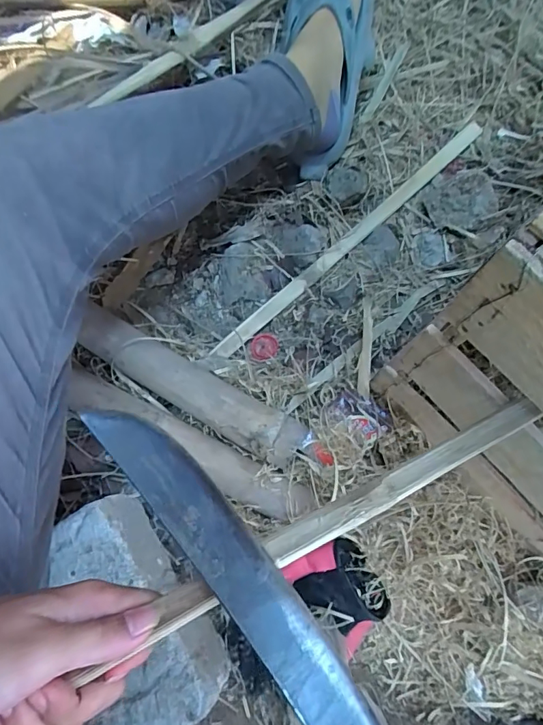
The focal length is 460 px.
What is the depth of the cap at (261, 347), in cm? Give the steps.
Endpoints: (248, 347), (279, 347)
True span ≈ 3.8 cm
Apparent span = 279 - 248 = 31 px
Depth = focal length * true span / apparent span = 460 * 3.8 / 31 = 56.4 cm
